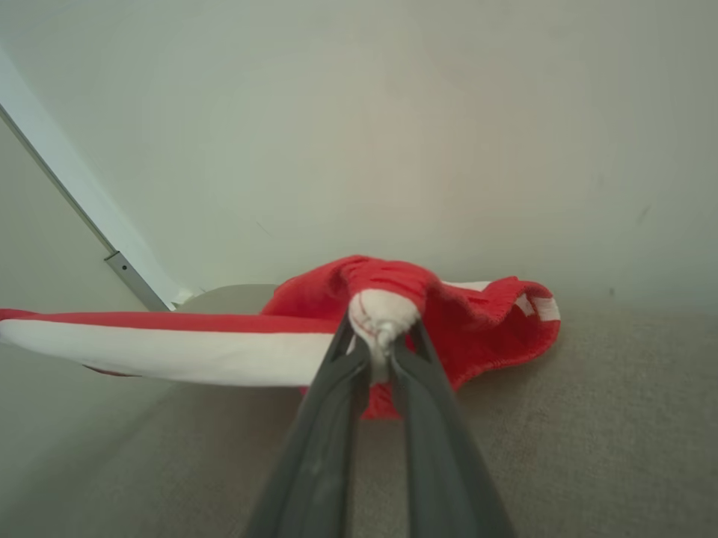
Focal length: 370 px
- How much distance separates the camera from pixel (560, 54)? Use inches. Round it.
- 11 in
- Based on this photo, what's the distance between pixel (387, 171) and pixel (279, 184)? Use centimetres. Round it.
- 19 cm
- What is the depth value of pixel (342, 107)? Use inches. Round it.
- 16 in
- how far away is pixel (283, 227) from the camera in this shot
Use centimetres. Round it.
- 61 cm
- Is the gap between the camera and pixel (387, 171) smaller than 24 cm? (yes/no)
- no
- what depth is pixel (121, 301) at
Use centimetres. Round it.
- 99 cm
